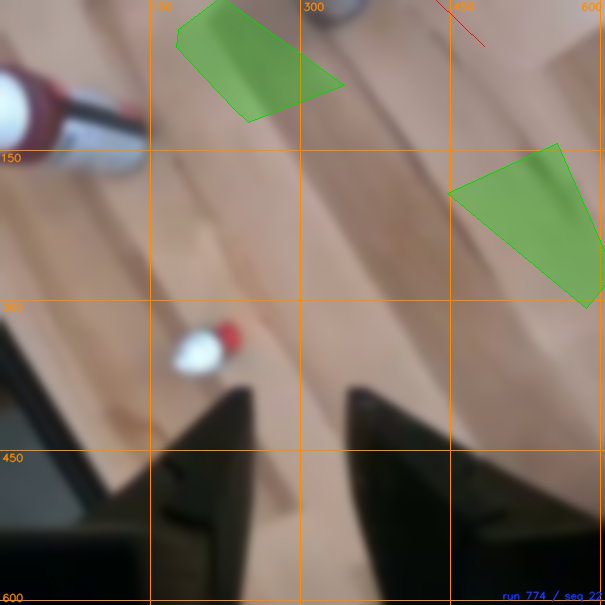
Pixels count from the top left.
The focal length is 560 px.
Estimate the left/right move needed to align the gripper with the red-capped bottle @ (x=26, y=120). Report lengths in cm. left: 8.7
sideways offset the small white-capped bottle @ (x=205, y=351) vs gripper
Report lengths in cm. left: 3.0
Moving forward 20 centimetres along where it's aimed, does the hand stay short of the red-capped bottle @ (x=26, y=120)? Nope
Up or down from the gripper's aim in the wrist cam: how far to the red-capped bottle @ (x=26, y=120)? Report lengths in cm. up: 5.1
